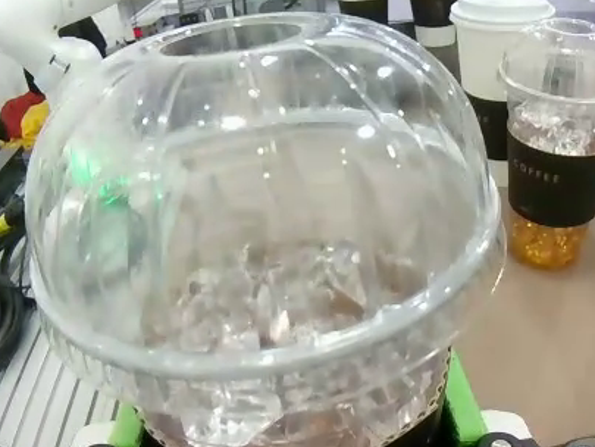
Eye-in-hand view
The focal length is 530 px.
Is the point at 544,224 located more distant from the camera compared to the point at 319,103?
yes
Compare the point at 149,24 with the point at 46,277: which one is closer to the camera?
the point at 46,277
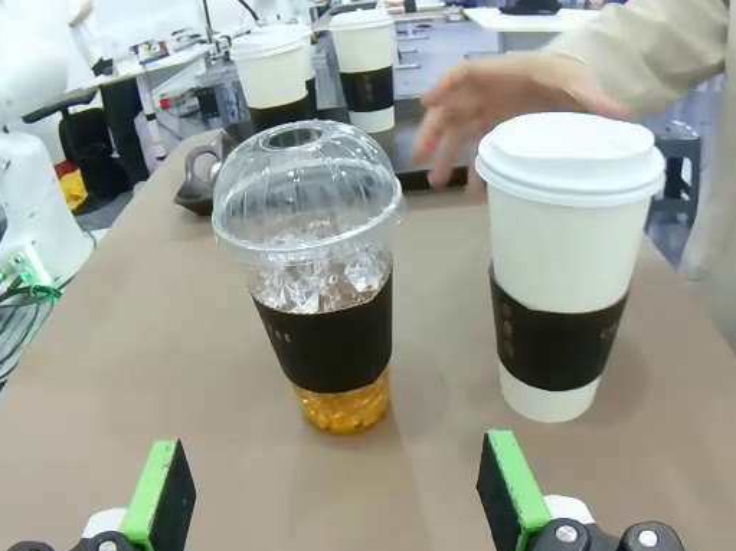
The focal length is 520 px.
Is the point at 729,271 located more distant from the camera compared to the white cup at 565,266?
yes
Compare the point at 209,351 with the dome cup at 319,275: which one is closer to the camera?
the dome cup at 319,275
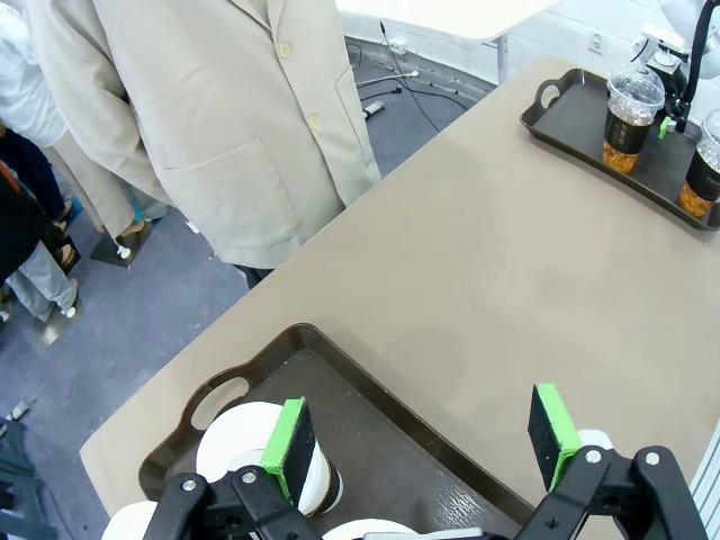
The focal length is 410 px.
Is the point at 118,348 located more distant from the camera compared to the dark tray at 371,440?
yes
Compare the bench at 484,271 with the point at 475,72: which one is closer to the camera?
the bench at 484,271
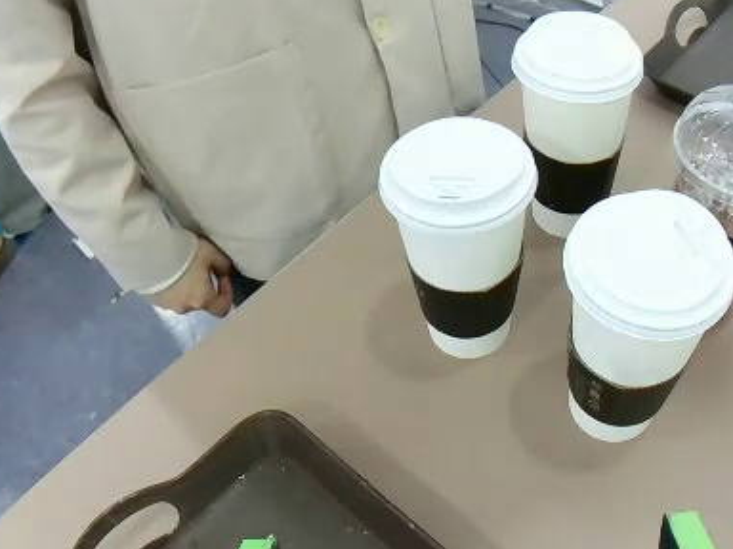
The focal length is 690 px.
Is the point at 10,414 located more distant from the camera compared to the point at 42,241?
no
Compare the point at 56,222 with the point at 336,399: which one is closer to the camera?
the point at 336,399
